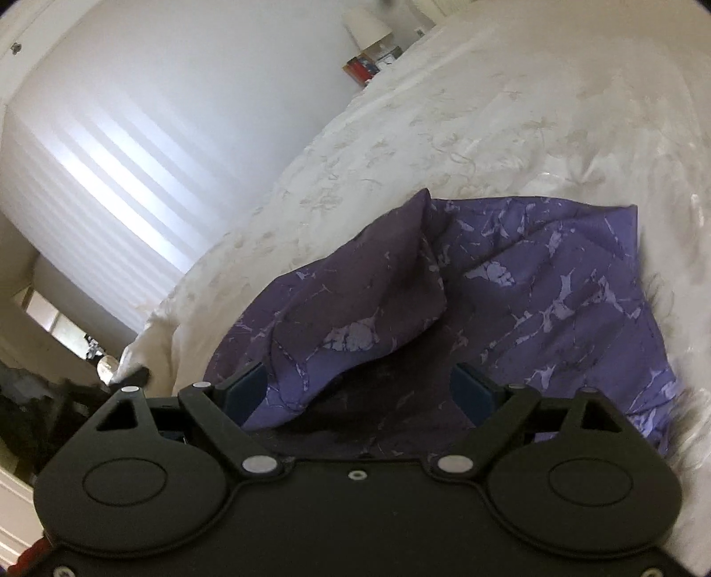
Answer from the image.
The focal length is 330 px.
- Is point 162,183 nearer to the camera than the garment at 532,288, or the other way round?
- The garment at 532,288.
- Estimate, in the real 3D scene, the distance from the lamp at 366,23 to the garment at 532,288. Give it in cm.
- 167.2 cm.
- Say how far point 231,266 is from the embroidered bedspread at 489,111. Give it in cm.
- 57.9 cm.
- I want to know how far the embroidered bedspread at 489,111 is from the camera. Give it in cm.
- 39.5 cm.
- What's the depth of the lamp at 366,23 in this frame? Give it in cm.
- 121.0 cm.
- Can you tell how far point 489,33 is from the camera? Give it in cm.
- 57.8 cm.
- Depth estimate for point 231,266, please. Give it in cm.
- 67.9 cm.
